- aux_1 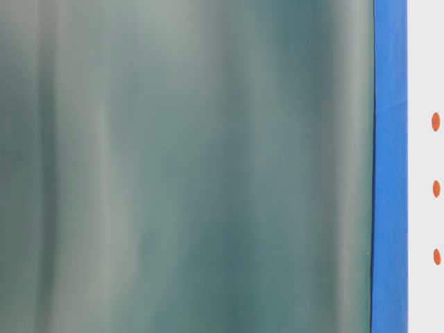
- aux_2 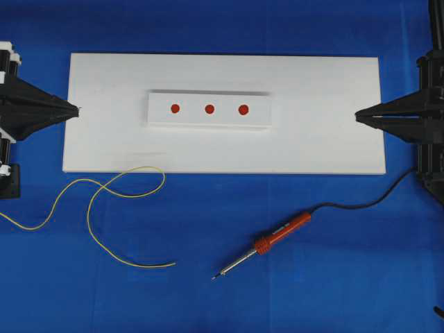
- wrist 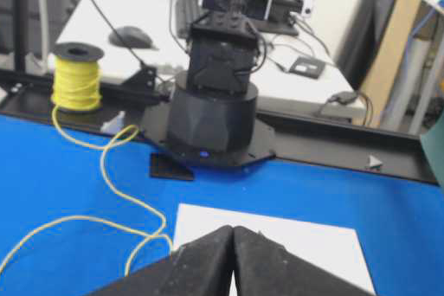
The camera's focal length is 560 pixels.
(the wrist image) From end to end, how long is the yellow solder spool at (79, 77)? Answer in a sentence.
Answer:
Taking its longest dimension, the yellow solder spool at (79, 77) measures about 4.2 inches.
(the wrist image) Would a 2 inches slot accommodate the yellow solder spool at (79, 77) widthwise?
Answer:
No
